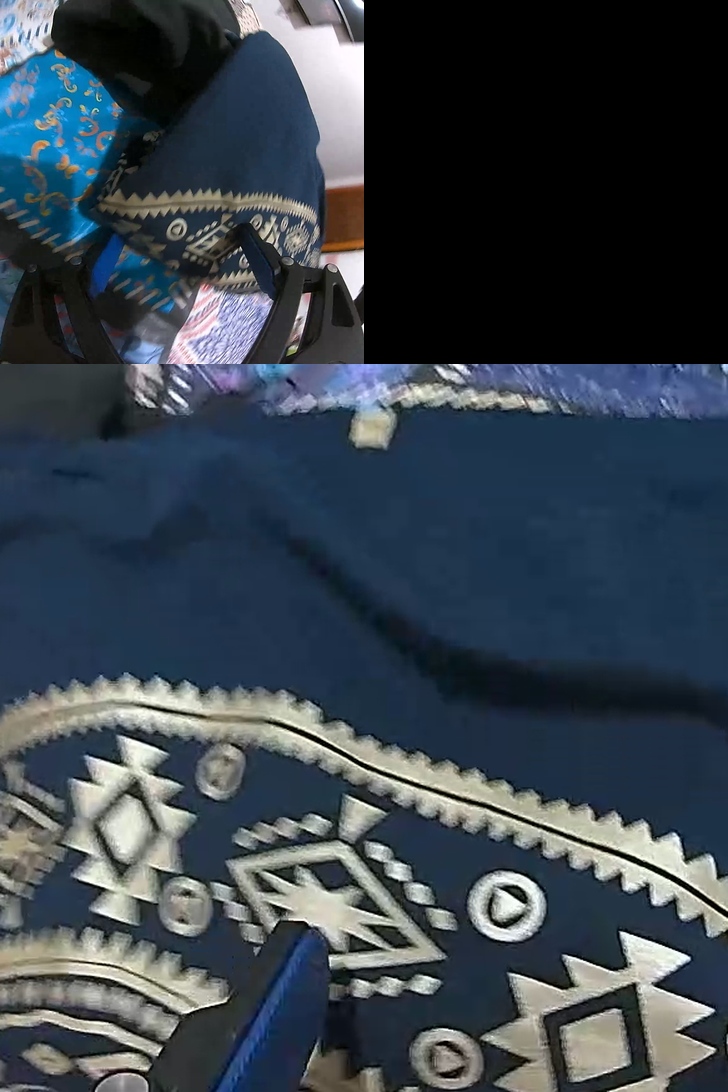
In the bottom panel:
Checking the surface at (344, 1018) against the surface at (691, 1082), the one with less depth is the surface at (691, 1082).
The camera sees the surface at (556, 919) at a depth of 4.8 inches.
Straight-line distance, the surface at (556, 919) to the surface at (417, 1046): 1.3 inches.
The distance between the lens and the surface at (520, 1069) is 4.5 inches.
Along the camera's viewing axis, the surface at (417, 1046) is 4.8 inches out.
